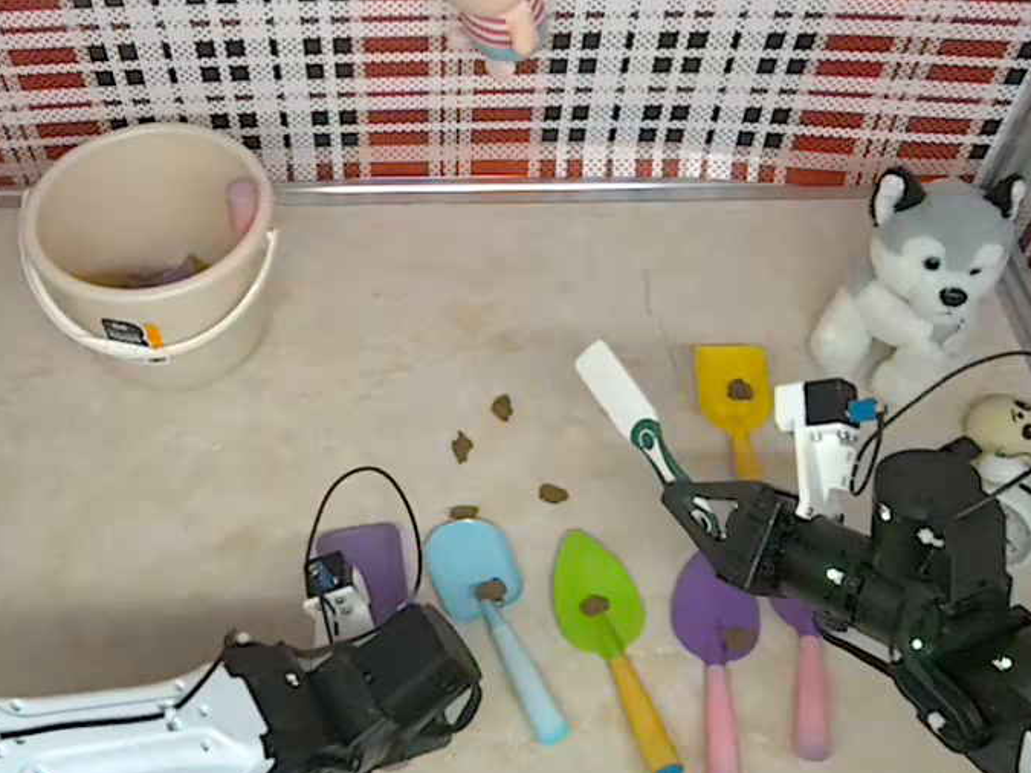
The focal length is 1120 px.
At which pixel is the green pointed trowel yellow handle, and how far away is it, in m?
(596, 590), 0.938 m
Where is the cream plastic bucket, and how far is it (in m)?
(122, 225), 1.004 m
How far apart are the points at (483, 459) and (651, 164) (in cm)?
44.0
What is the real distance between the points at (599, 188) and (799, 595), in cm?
68.7
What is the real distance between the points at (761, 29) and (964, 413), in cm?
42.4
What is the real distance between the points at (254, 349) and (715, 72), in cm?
56.2
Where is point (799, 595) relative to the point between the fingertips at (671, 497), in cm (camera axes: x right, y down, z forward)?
5.9, 4.4, -9.7
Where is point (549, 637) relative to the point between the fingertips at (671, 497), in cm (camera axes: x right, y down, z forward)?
-7.4, 13.7, 12.0
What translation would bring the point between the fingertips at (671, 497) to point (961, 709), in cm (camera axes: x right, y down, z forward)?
10.7, 7.5, -21.0
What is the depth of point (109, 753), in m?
0.510
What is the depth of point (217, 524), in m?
0.984
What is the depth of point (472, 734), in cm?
86.7
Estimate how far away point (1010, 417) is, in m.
1.001
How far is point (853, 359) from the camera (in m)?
1.063
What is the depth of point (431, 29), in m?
1.134
